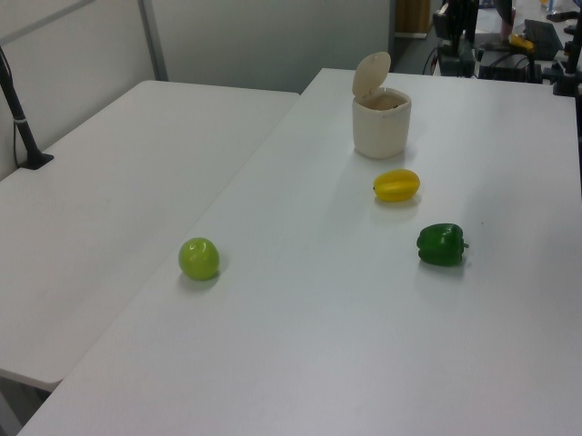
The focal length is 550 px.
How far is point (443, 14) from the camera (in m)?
1.030
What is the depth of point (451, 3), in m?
1.028
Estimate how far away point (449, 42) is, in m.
1.086
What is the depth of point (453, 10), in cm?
104.1
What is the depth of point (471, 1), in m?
1.093
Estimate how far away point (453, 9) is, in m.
1.039
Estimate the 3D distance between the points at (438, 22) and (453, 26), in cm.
4.4
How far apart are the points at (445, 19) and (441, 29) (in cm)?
2.7
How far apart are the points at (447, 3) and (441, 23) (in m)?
0.038
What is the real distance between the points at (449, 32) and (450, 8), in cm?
4.5
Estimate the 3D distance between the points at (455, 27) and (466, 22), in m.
0.038
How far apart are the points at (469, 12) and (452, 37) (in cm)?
7.0
